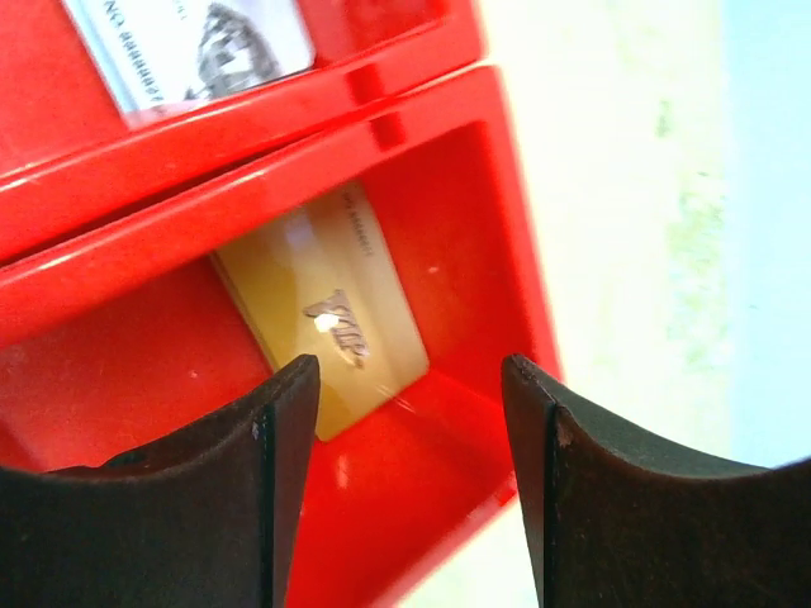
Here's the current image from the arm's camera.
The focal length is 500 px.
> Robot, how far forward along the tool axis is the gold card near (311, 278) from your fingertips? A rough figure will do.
~3 cm
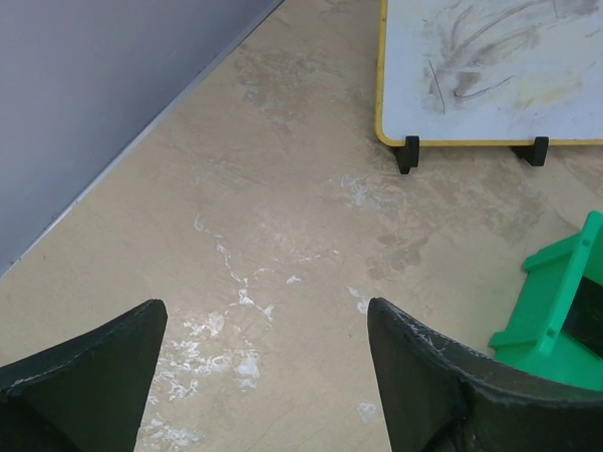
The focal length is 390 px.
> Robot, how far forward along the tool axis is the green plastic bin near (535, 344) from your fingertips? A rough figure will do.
~6 cm
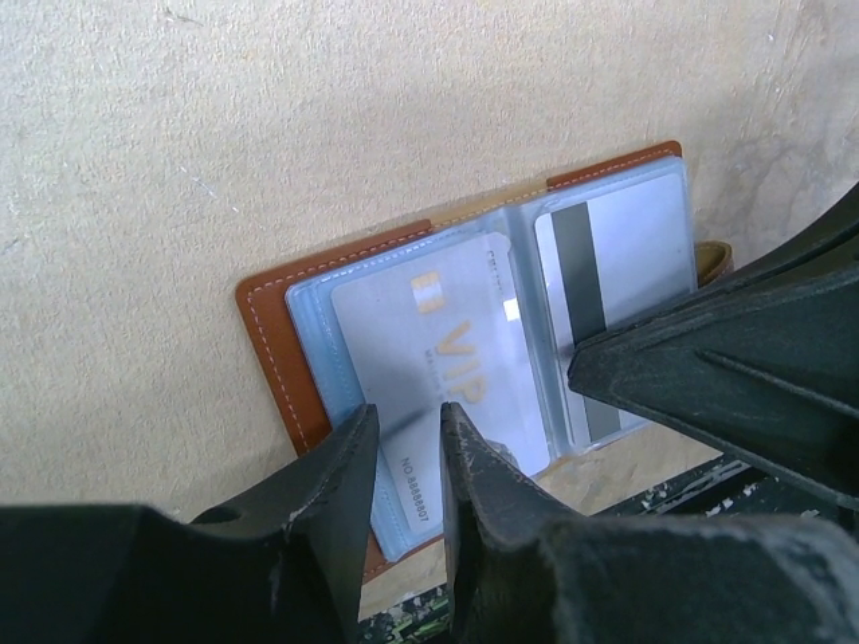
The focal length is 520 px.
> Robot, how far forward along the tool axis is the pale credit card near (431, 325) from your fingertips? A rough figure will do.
~2 cm
